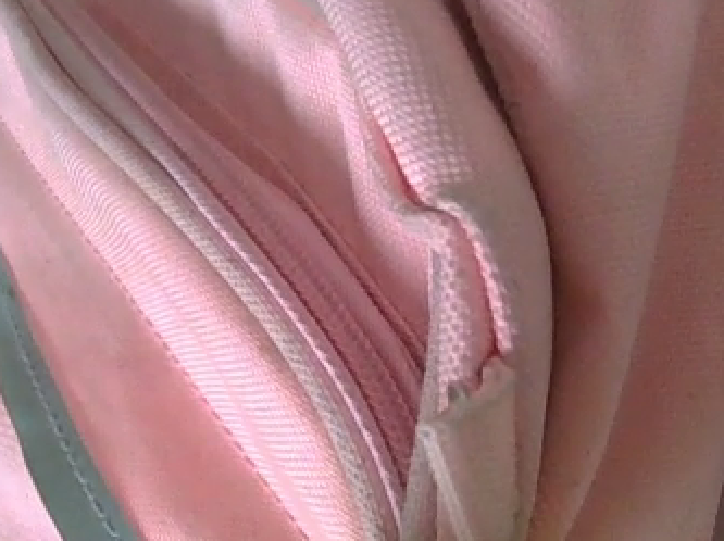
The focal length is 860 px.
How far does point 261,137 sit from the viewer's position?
0.128m

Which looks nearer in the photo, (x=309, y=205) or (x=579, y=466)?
(x=579, y=466)

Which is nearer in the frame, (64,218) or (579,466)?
(579,466)

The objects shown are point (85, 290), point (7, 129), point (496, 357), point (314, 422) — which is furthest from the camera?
point (7, 129)

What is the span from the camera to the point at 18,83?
17.5cm

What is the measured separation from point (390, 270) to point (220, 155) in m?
0.038

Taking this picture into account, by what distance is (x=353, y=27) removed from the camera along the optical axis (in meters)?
0.093

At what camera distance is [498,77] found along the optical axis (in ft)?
0.305

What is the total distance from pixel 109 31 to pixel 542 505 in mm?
118

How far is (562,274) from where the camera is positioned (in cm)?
9.2

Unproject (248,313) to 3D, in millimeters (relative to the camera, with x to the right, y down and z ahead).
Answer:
(-15, 6, 117)

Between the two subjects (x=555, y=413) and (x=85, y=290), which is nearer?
(x=555, y=413)

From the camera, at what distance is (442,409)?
0.271ft

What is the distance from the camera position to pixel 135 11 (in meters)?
0.156

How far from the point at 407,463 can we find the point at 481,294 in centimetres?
2.6

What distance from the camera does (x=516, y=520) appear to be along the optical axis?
0.084 m

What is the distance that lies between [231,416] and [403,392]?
0.033m

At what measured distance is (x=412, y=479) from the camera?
0.088 metres

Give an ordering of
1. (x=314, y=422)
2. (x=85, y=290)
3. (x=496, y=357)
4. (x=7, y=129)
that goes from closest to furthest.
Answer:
(x=496, y=357), (x=314, y=422), (x=85, y=290), (x=7, y=129)

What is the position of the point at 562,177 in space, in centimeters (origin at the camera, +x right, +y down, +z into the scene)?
(2.1, -1.0, 9.1)

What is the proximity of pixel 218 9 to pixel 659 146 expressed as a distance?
7.4 centimetres

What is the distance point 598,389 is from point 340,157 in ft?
0.150

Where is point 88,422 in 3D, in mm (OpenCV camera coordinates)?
(-47, 27, 152)
